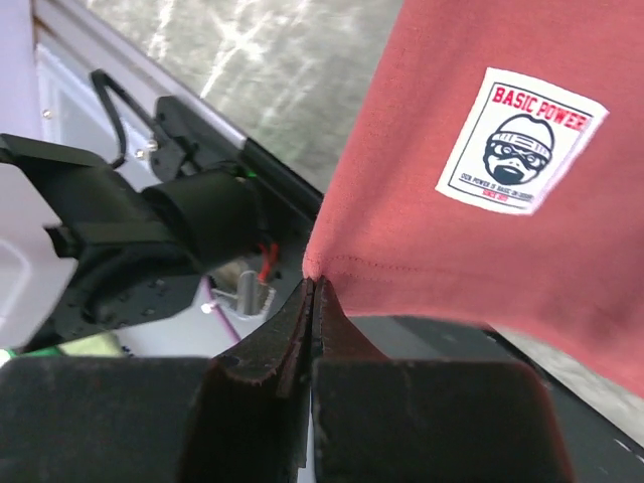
1. How wide is the white label located at column 528, row 126, for grasping purposes? In mm, please. Leave out the unit.
44
2. What is the distance between the cloth located at column 470, row 211 and the white label located at column 528, row 126, measured point to point? In mm, please. Leave out the unit.
42
